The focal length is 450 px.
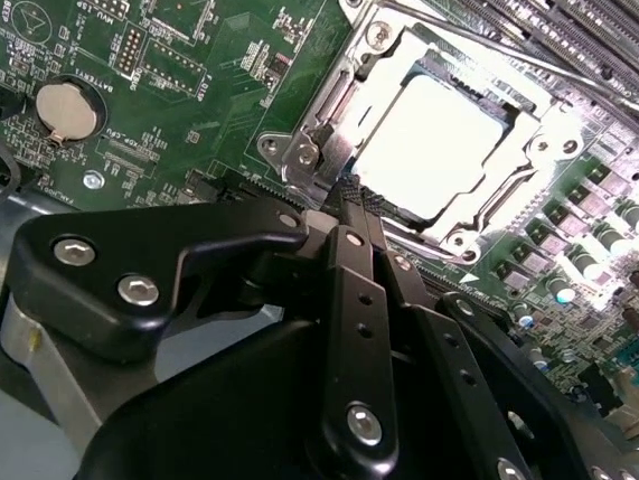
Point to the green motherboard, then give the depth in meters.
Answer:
(184, 39), 0.142 meters

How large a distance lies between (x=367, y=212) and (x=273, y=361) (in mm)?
80

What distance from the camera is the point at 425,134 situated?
15.1 cm

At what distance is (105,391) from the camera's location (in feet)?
0.21

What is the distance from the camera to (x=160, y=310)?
0.230ft

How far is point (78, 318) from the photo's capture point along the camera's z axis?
0.219 feet

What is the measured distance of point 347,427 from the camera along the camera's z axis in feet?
0.20

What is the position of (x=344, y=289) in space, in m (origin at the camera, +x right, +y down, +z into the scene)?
(0.005, 0.010, 0.092)

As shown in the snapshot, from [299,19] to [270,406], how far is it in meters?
0.12

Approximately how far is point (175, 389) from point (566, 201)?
16.5cm

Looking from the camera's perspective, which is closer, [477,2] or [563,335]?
[477,2]

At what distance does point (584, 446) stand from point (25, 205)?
188 millimetres

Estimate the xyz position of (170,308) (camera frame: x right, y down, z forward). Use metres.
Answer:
(-0.024, 0.011, 0.072)

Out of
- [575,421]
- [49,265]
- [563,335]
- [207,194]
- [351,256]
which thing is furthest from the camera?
[563,335]

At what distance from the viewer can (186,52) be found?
14.4 centimetres

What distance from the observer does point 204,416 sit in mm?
61

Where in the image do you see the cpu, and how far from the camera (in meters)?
(441, 146), 0.153 meters

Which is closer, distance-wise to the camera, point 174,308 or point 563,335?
point 174,308

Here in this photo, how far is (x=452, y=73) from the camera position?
14.4 cm
